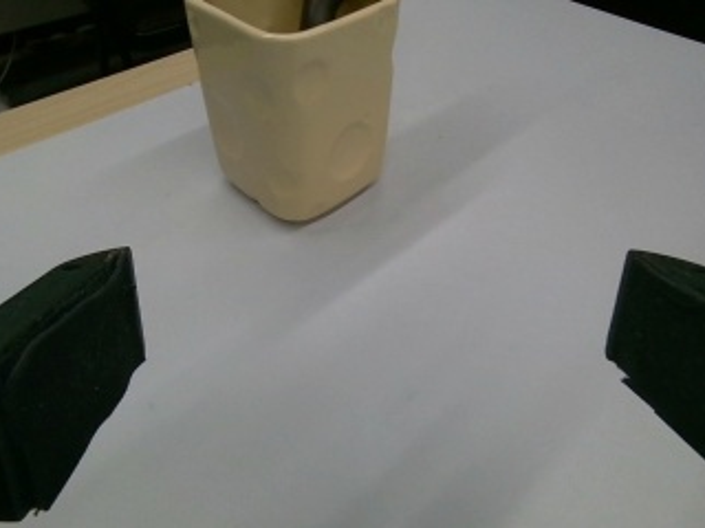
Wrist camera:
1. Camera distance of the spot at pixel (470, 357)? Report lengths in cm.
The depth of the spot at pixel (470, 357) is 22.1 centimetres.
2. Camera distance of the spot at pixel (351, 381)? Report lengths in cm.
The depth of the spot at pixel (351, 381) is 21.0 centimetres.
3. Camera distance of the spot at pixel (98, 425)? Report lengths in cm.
The depth of the spot at pixel (98, 425) is 7.7 centimetres.
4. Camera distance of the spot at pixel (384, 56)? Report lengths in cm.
The depth of the spot at pixel (384, 56) is 23.1 centimetres.
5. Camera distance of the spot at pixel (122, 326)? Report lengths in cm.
The depth of the spot at pixel (122, 326) is 8.5 centimetres.
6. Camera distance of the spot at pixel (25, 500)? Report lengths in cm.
The depth of the spot at pixel (25, 500) is 6.2 centimetres.
